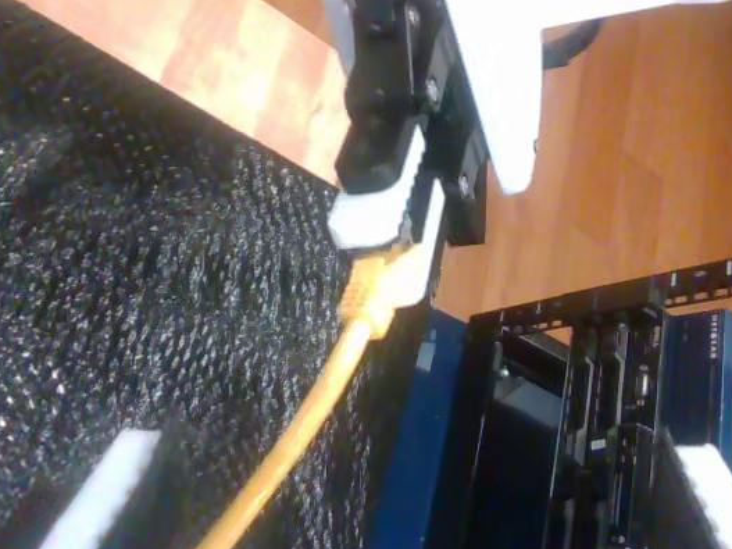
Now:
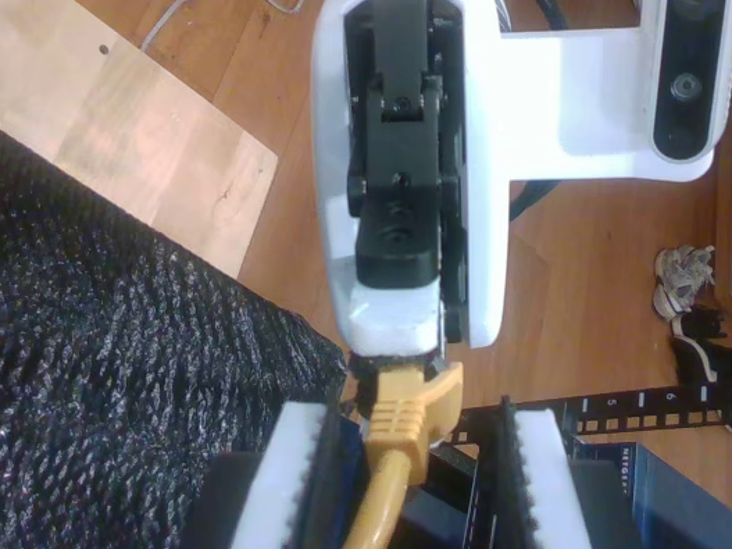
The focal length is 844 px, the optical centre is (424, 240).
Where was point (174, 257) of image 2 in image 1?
[270, 162]
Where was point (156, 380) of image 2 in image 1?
[263, 273]
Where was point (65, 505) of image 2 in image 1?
[191, 383]
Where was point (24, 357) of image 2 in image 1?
[144, 253]
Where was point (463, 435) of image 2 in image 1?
[557, 322]
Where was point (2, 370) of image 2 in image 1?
[125, 265]
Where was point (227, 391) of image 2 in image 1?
[328, 283]
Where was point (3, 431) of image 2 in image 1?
[131, 319]
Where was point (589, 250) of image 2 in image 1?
[705, 163]
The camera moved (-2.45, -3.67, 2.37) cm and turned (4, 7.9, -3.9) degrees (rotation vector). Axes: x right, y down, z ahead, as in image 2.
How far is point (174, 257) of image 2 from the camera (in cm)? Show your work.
In image 1: (270, 162)
Lens distortion: small
Corrected for the turn = (270, 162) rotated by (-4, -7.9, 3.9) degrees = (151, 205)
Parallax in y = 205 − 257 = -52 px
Pixels from centre = 205 − 240 = -35 px
Depth = (focal length × move down − pixels from centre × move ahead) ÷ parallax = (844 × (-3.67) − (-35) × 2.37) ÷ (-52) = (-3097.48 − (-82.95)) ÷ (-52) = -3014.53 ÷ (-52) = 58.0 cm
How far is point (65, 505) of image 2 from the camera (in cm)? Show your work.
In image 1: (191, 383)
Lens distortion: small
Corrected for the turn = (191, 383) rotated by (-4, -7.9, 3.9) degrees = (43, 432)
Parallax in y = 432 − 505 = -73 px
Pixels from centre = 432 − 240 = 192 px
Depth = (focal length × move down − pixels from centre × move ahead) ÷ parallax = (844 × (-3.67) − 192 × 2.37) ÷ (-73) = (-3097.48 − 455.04) ÷ (-73) = -3552.52 ÷ (-73) = 48.7 cm
